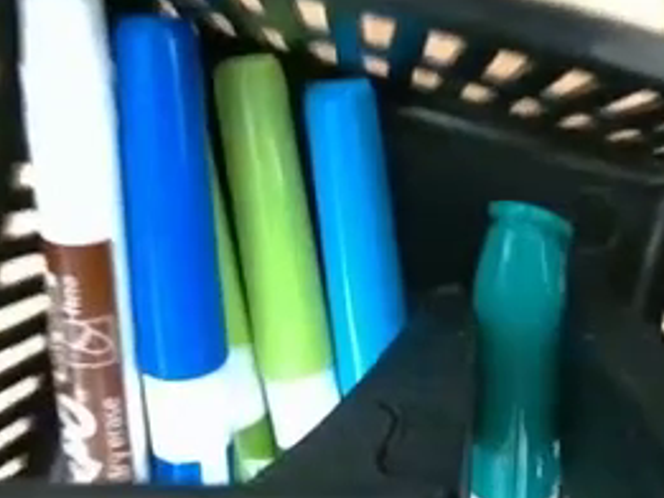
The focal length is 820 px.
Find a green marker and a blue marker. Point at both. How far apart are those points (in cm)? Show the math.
Green marker: pixel (250, 82), depth: about 10.8 cm
Blue marker: pixel (176, 308), depth: about 10.3 cm
Offset across the image: about 3.0 cm
Depth offset = 10.8 - 10.3 = 0.5 cm
Straight-line distance = sqrt(offset across the image^2 + depth offset^2) = sqrt(3.0^2 + 0.5^2) = 3.0 cm
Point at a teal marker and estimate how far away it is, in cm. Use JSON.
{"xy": [515, 280], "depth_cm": 9.0}
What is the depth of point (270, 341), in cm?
11.1
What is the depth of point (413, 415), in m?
0.07
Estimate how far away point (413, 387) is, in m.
0.07
